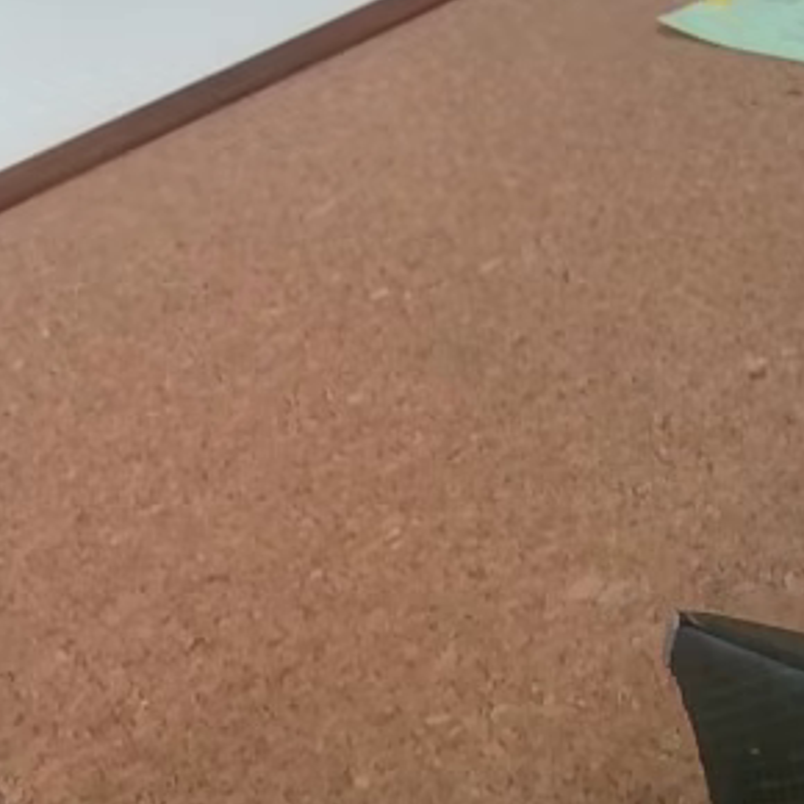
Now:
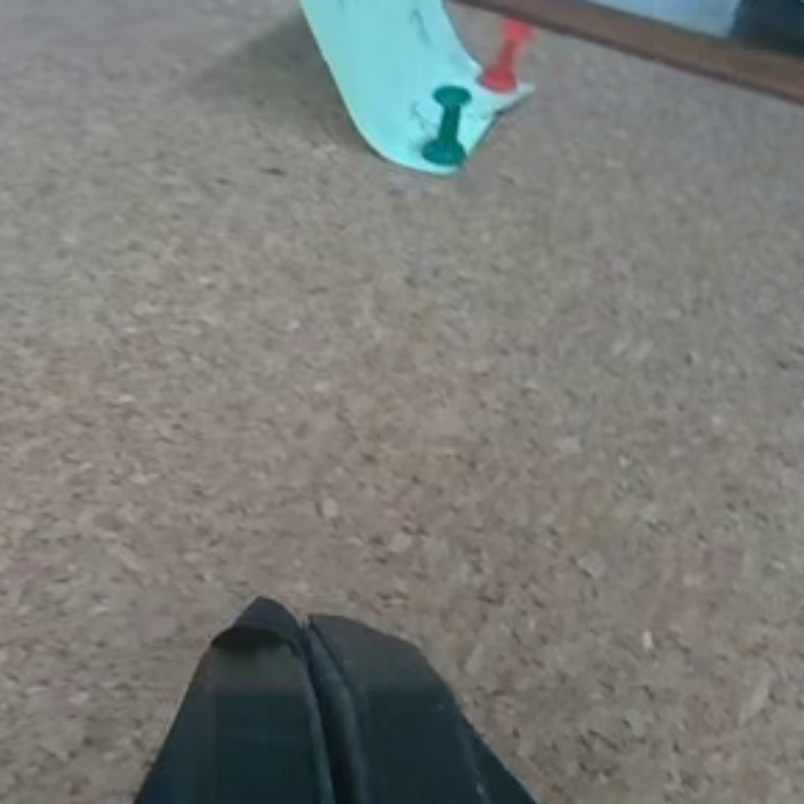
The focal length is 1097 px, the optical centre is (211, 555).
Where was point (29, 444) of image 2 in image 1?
[639, 254]
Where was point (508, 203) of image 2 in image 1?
out of view
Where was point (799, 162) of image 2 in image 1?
out of view
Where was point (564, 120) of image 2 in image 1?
out of view
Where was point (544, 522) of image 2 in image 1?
out of view
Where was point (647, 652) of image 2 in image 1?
out of view
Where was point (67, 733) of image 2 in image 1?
[679, 380]
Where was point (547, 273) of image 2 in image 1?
out of view
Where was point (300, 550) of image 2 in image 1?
out of view
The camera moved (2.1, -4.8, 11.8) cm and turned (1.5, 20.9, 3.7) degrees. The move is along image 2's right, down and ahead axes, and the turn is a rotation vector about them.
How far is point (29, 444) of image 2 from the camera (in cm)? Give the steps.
Same point in image 1: (639, 254)
Lens distortion: small
Corrected for the turn = (639, 254) rotated by (-1.5, -20.9, -3.7) degrees = (200, 291)
Disparity in x = 200 − 29 = 171 px
Pixels from centre = 200 − 211 = -11 px
Depth = (focal length × move right − pixels from centre × move ahead) ÷ disparity = (1097 × 2.1 − (-11) × 11.8) ÷ 171 = (2303.7 − (-129.8)) ÷ 171 = 2433.5 ÷ 171 = 14.2 cm
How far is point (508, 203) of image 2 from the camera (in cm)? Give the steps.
Same point in image 1: out of view, so can't triangulate
Depth ≈ 18.7 cm
